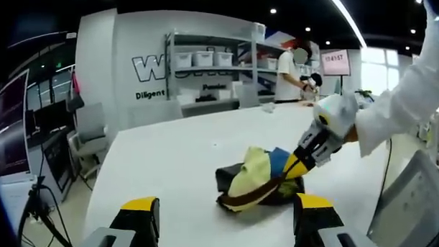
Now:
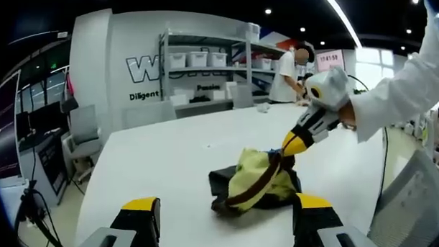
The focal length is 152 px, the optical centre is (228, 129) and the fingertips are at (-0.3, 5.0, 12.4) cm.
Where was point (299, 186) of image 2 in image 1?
[302, 185]
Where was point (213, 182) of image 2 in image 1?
[220, 179]
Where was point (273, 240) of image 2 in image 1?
[276, 236]
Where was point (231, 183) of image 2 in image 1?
[235, 182]
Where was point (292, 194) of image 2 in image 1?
[295, 193]
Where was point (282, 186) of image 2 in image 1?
[285, 185]
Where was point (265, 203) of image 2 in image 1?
[269, 200]
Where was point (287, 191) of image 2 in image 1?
[290, 189]
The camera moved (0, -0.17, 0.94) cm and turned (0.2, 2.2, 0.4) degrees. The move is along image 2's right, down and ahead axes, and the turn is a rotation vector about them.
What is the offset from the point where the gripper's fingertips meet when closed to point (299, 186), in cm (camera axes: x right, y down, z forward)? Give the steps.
In image 1: (302, 185)
Lens distortion: too large to triangulate
Depth ≈ 27.9 cm
Right of the camera ≈ 14.9 cm
Down from the camera ≈ 11.9 cm
Offset = (right, down, depth) - fingertips = (14.9, 11.9, 27.9) - (-0.3, 5.0, 12.4) = (15.2, 6.9, 15.5) cm
Between the fingers? no
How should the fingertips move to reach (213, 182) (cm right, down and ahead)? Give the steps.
In image 1: (220, 179)
Lens distortion: small
Without the rotation = (220, 179) rotated by (-0.2, -2.2, -0.4) degrees = (214, 180)
Disparity in y = 180 - 182 = -2 px, too small to triangulate
Depth ≈ 36.5 cm
Right of the camera ≈ -3.6 cm
Down from the camera ≈ 13.4 cm
Offset = (right, down, depth) - fingertips = (-3.6, 13.4, 36.5) - (-0.3, 5.0, 12.4) = (-3.3, 8.4, 24.1) cm
Between the fingers? no
